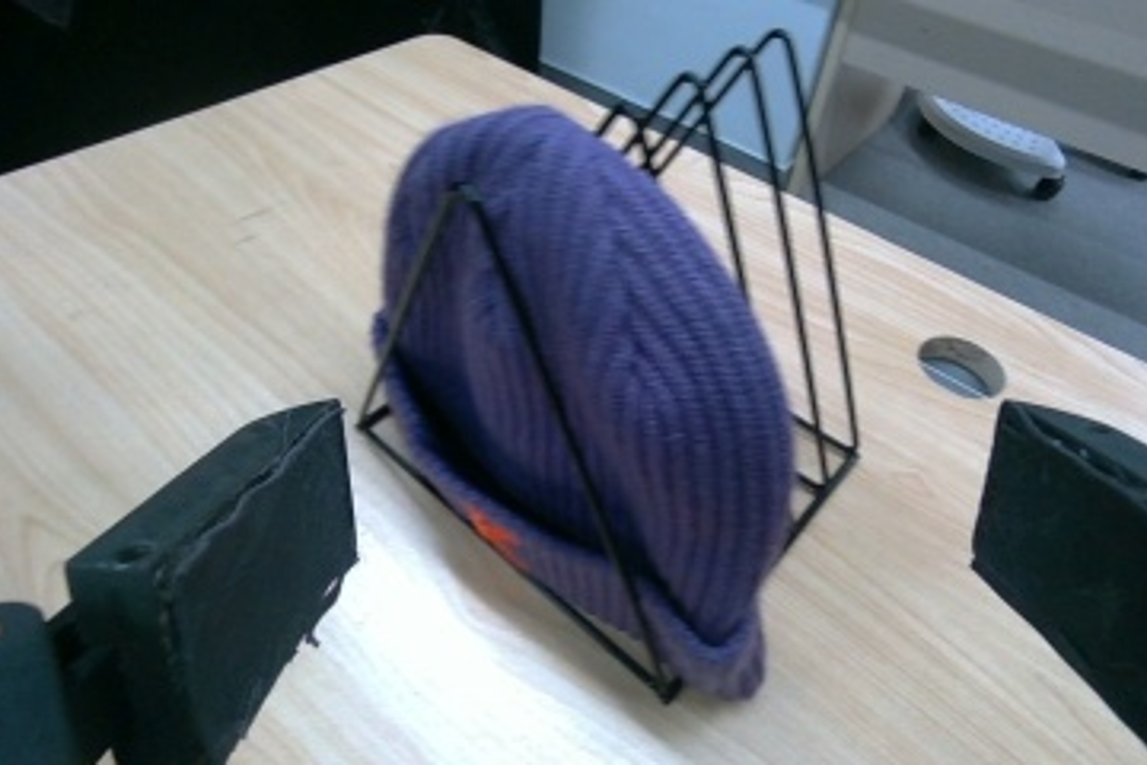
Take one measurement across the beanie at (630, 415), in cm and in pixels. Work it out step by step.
Actual size ≈ 16.8 cm
Opposite edges: (391, 201), (783, 551)
Size in the image = √((783 - 391)² + (551 - 201)²) = 526 px
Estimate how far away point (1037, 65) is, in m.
1.131
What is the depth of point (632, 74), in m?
1.719
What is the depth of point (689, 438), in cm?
18.1
